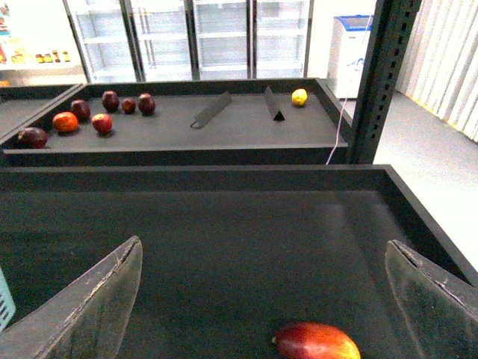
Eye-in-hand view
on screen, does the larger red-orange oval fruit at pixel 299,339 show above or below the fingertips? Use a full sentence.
The larger red-orange oval fruit at pixel 299,339 appears below the fingertips in the frame.
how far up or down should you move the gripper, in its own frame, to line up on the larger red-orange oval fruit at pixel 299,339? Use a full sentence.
The up/down offset of the larger red-orange oval fruit at pixel 299,339 from the tool axis, in the end effector's frame, is 35.9 cm down.
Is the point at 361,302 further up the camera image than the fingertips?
No.
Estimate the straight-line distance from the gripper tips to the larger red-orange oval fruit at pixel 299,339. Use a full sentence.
From the end effector fingertips to the larger red-orange oval fruit at pixel 299,339 it is 41.6 cm.
